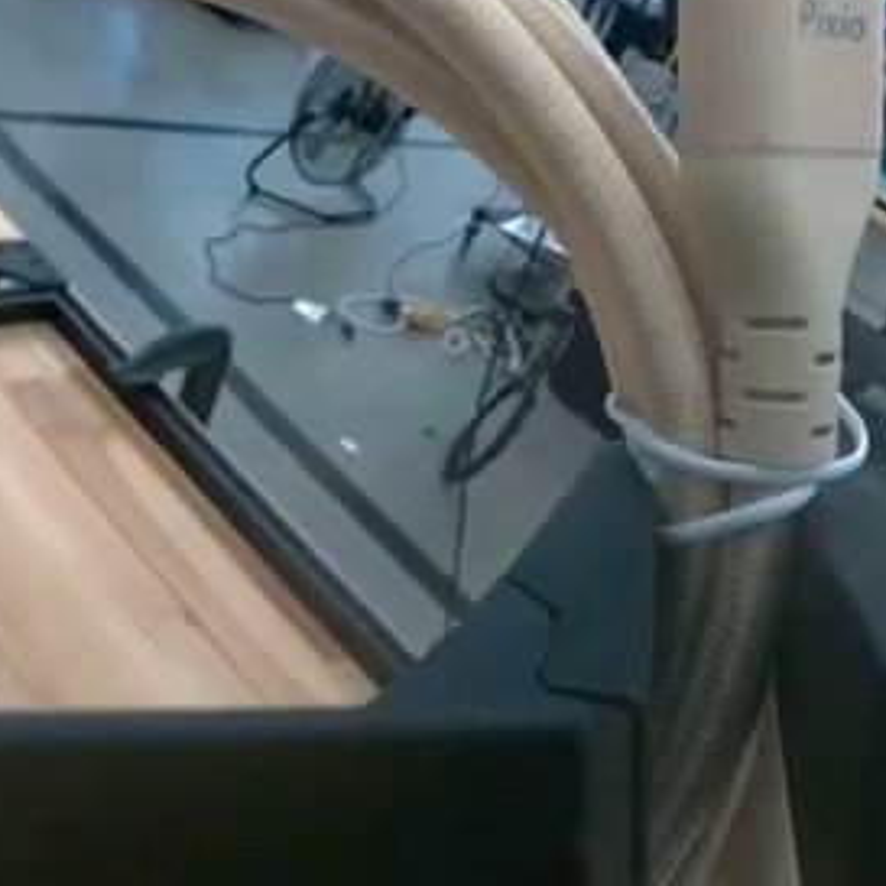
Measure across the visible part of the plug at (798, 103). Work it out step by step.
Real size ≈ 1.8 cm
Opposite edges: (683, 103), (881, 103)
Size in pixels = 881 - 683 = 198 px
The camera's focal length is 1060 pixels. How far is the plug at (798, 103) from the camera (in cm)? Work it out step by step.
Depth = focal length · real size / size in pixels = 1060 · 1.8 / 198 = 9.6 cm
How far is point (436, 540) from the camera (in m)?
2.19
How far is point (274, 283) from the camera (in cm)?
285.8
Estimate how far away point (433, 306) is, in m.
3.12
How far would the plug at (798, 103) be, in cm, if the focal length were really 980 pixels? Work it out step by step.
Depth = focal length · real size / size in pixels = 980 · 1.8 / 198 = 8.9 cm
